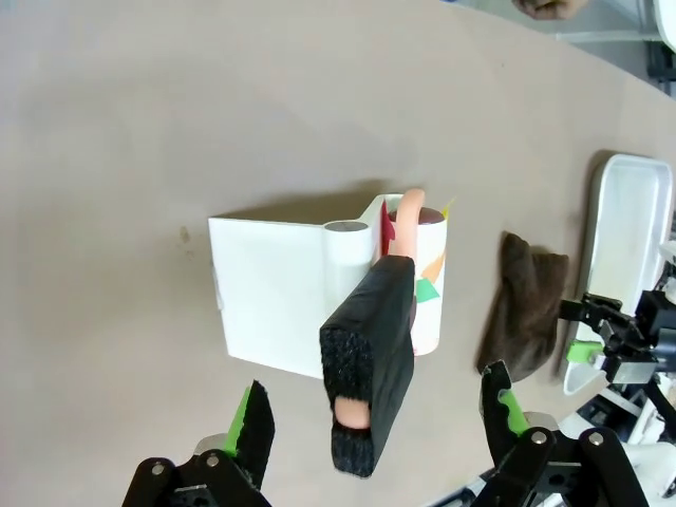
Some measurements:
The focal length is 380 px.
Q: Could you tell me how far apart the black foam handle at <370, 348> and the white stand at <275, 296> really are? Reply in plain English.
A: approx 0.121 m
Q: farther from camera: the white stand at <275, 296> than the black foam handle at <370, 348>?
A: yes
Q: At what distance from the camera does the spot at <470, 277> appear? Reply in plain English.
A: Estimated at 0.352 m.
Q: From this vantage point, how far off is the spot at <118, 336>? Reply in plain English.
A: Roughly 0.233 m from the viewpoint.
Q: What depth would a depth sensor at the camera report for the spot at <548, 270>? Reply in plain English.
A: I'd say 0.380 m.
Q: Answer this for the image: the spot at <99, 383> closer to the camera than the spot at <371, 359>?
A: no
